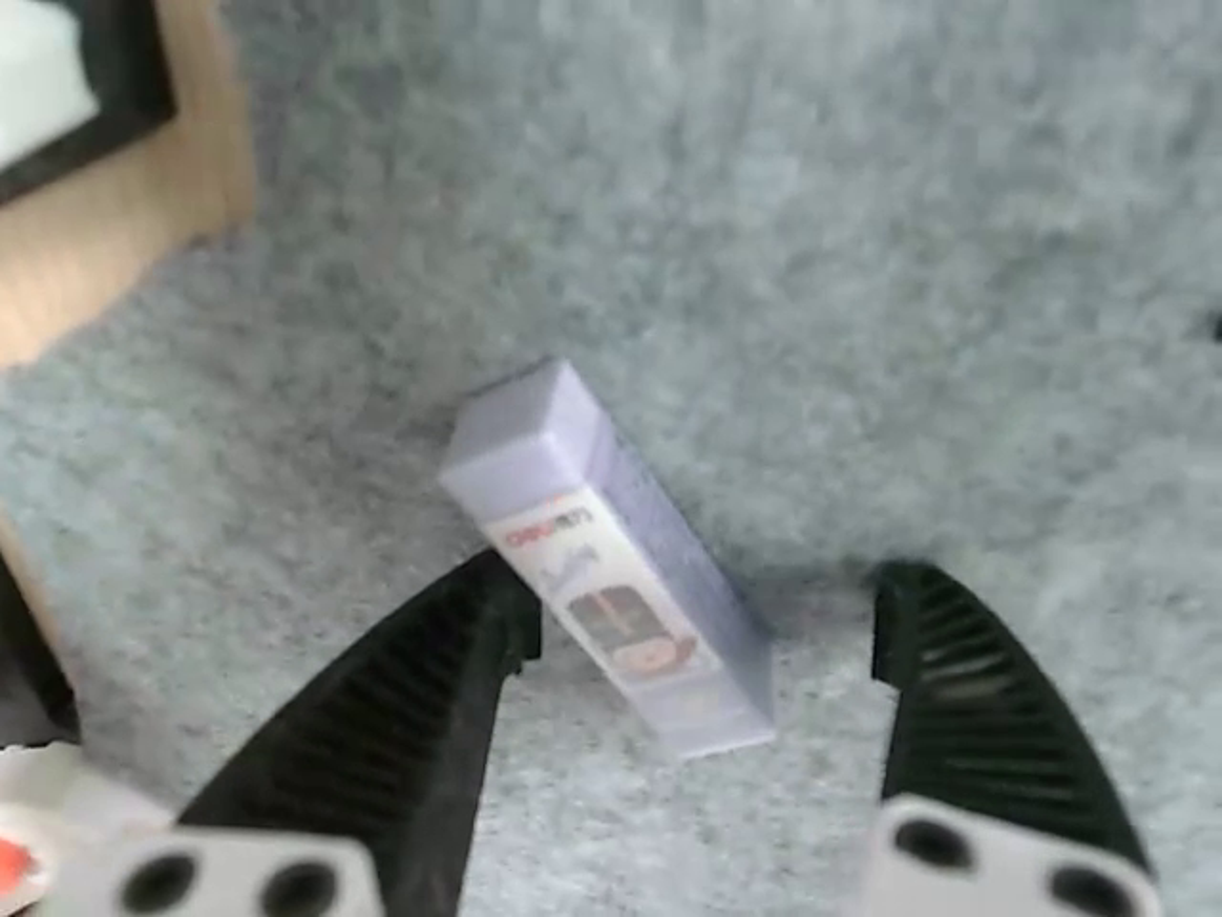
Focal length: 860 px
Input: How far back from the lens is the small lavender box? (in inches) Tell me briefly.
Output: About 4.4 inches.
Input: open gripper how much for the small lavender box? (in inches) Tell me briefly.
Output: Around 0.9 inches across.
